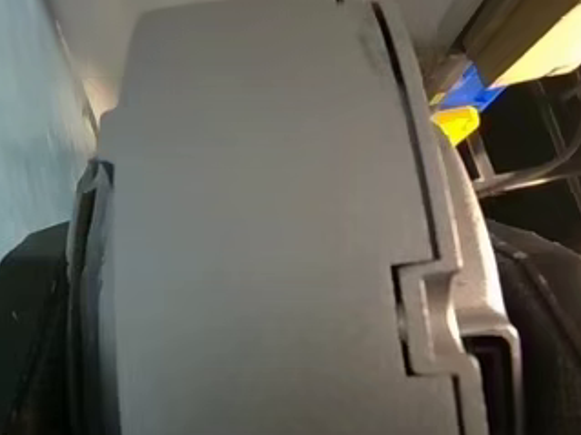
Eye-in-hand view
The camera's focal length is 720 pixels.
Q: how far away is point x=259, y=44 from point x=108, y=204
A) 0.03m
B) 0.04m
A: A)
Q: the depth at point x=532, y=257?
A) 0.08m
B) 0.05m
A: A)
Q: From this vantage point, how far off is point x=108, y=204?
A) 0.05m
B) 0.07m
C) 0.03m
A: B)
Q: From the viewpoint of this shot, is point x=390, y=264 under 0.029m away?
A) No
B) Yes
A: A)
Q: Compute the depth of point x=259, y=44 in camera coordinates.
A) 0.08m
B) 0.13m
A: A)
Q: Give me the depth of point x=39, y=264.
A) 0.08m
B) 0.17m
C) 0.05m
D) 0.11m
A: A)
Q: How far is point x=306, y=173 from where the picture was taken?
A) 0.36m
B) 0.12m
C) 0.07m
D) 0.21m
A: C)
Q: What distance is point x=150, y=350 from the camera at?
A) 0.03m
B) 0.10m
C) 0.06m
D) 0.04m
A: C)
